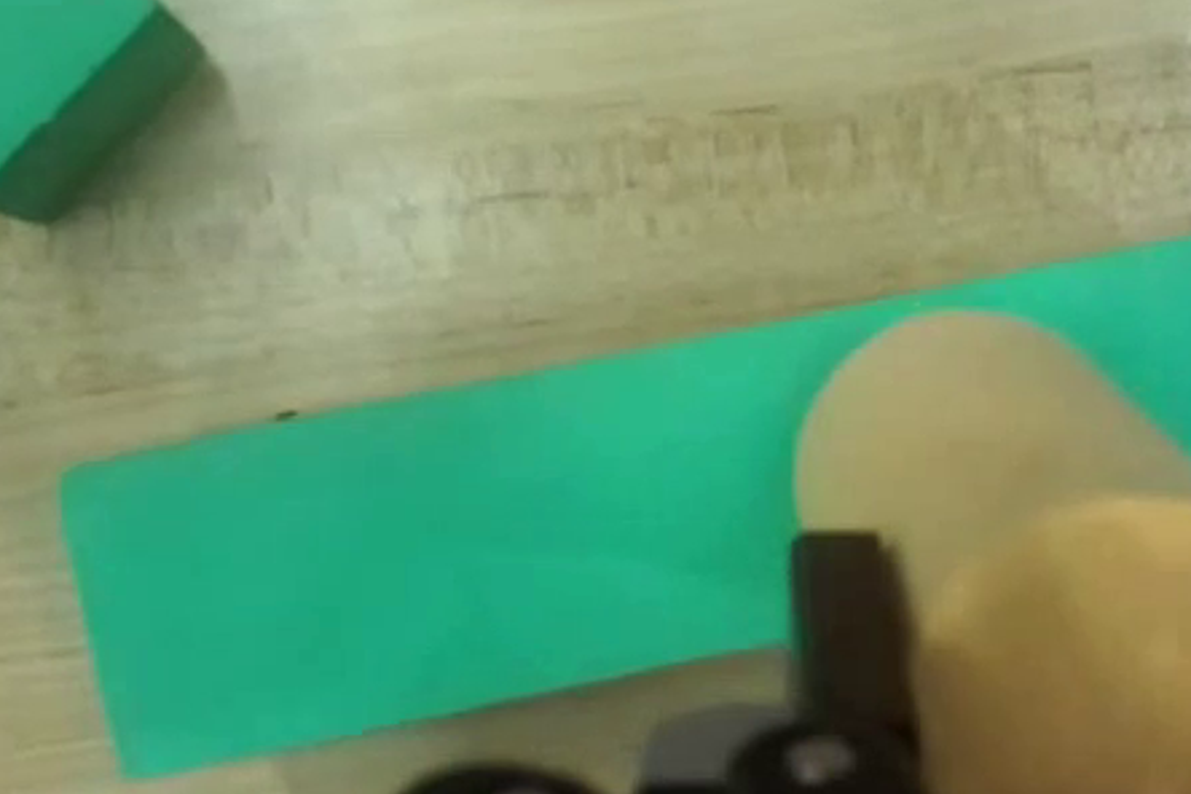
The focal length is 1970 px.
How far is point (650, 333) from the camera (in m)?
0.300
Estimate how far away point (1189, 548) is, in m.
0.152
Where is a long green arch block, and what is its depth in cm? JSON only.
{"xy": [409, 559], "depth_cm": 22.2}
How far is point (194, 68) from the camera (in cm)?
29.0
